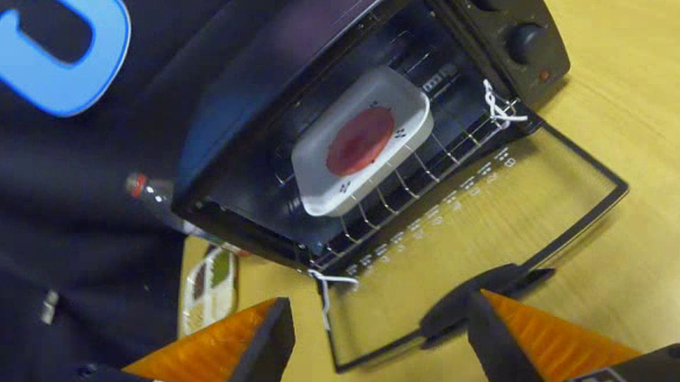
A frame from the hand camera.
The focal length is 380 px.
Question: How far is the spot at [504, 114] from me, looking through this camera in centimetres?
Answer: roughly 27.0 centimeters

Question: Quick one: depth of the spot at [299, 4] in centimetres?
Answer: roughly 34.1 centimeters

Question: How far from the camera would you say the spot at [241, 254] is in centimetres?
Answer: roughly 54.3 centimeters

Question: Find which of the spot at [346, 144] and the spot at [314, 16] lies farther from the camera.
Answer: the spot at [346, 144]

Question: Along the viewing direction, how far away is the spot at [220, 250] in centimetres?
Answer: roughly 57.1 centimeters

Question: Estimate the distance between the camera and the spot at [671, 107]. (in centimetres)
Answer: roughly 21.8 centimeters

